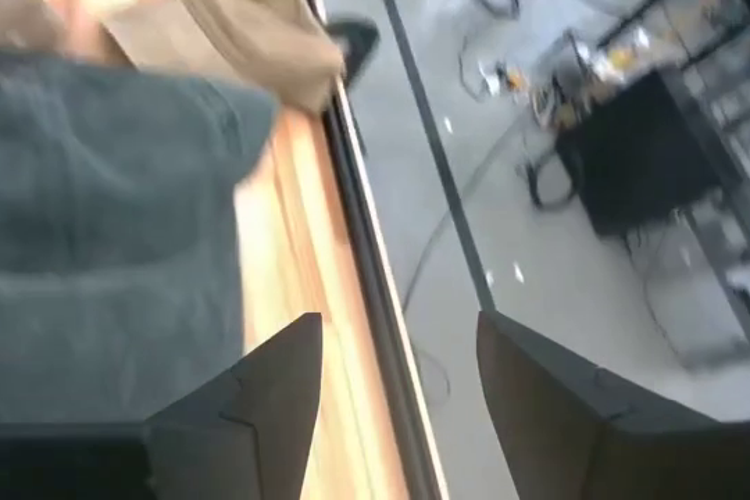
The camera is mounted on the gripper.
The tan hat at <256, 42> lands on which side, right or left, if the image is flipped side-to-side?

right

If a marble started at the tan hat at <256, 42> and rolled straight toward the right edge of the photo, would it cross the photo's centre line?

yes

